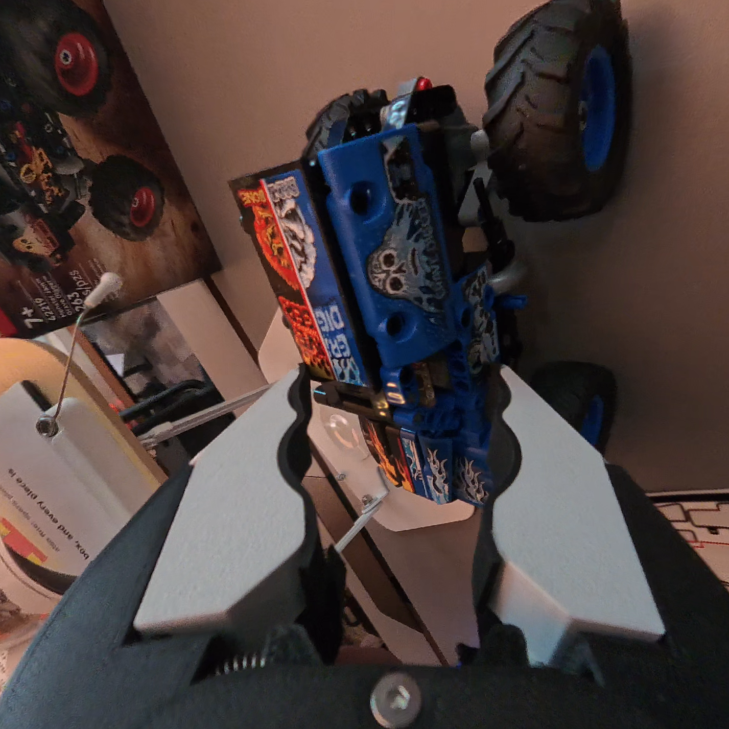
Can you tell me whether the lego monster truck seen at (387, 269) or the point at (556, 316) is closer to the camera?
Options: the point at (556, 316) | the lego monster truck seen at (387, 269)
the lego monster truck seen at (387, 269)
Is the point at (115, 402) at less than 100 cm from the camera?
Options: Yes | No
No
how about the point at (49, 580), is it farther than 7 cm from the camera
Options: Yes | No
Yes
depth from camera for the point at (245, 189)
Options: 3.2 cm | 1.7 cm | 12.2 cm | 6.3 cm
12.2 cm
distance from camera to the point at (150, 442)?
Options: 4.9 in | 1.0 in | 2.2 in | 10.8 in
10.8 in
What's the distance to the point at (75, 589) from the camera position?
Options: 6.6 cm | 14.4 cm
6.6 cm
